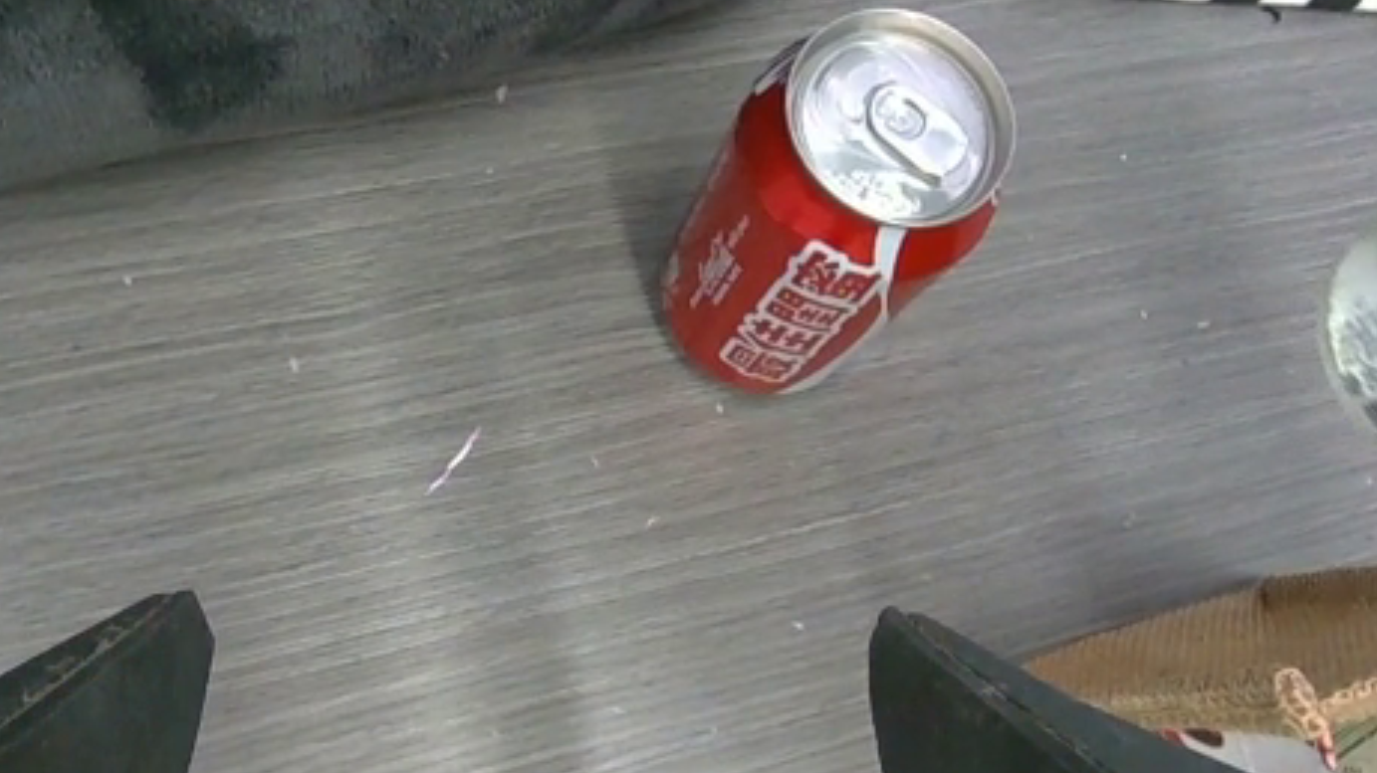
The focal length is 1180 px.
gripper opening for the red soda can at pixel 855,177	2.4 inches.
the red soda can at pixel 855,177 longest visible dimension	4.4 inches.
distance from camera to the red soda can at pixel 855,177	10.1 inches.
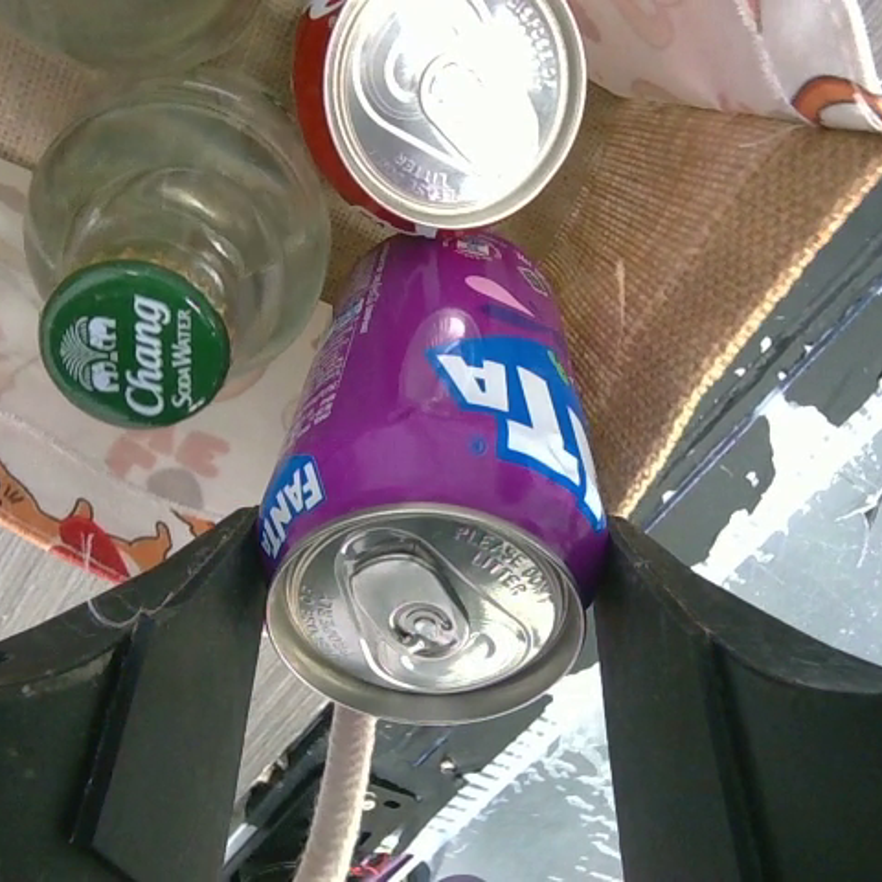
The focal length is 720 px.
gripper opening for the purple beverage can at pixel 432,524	2.2 inches.
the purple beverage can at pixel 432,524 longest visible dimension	4.2 inches.
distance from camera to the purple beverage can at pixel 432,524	4.3 inches.
